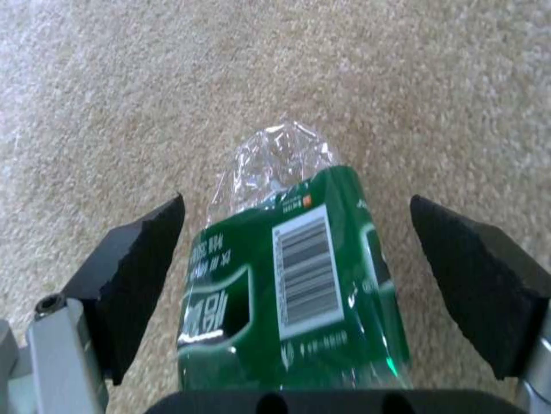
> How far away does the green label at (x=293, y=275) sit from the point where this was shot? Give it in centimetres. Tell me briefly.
10 cm.
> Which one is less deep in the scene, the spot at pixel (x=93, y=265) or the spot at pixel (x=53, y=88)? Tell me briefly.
Closer: the spot at pixel (x=93, y=265)
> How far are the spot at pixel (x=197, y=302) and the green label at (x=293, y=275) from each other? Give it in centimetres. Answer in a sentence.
The distance is about 4 cm.
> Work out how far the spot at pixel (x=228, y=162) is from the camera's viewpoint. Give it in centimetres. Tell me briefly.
Around 17 cm.
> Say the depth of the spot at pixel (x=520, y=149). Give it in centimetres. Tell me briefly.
Roughly 13 cm.
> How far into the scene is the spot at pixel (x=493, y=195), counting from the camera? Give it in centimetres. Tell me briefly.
About 13 cm.
